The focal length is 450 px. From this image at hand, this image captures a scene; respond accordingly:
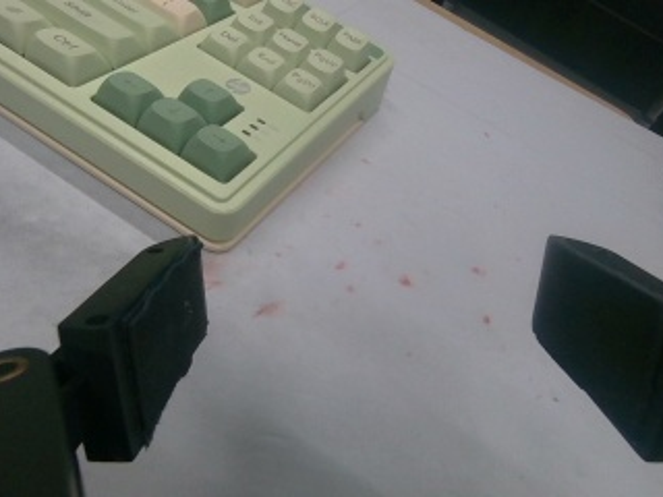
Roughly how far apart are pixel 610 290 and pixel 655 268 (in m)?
0.230

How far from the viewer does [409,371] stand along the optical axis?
0.156 m

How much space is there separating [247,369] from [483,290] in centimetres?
11.0

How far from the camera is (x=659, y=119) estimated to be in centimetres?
143.0

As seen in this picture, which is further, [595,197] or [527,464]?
[595,197]

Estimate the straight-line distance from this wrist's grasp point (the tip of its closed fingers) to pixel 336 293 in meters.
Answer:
0.056

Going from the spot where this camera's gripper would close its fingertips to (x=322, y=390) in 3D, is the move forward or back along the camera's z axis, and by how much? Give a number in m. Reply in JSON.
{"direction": "forward", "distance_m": 0.029}

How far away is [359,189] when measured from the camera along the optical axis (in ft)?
0.690

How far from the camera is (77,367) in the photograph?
0.065 metres

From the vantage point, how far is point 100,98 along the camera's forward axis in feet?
0.513

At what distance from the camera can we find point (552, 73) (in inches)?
16.57

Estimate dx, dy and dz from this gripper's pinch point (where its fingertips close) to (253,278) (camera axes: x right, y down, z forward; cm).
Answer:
(-3.7, 0.4, 4.6)

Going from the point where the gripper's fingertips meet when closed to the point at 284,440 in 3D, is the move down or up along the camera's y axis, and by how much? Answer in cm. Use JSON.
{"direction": "down", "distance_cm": 4.8}

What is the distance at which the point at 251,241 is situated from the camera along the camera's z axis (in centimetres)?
16.9

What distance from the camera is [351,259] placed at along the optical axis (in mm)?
180

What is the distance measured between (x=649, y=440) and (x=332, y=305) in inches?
4.14

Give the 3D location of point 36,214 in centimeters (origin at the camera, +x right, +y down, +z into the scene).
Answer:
(-9.6, -1.1, 14.6)

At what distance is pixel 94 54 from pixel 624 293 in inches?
7.02

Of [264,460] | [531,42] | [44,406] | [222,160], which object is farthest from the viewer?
[531,42]

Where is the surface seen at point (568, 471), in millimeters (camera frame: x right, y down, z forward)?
(81, 77, 153)

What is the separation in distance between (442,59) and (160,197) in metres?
0.275

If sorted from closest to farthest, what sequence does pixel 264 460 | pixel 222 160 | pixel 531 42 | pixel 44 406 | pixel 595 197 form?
pixel 44 406 → pixel 264 460 → pixel 222 160 → pixel 595 197 → pixel 531 42

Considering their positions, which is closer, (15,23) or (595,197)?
(15,23)

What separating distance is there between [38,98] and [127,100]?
3.0 centimetres

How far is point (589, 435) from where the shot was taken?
16.5 cm

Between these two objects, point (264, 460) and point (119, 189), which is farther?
point (119, 189)

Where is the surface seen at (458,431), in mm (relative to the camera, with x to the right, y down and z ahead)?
(42, 61, 148)
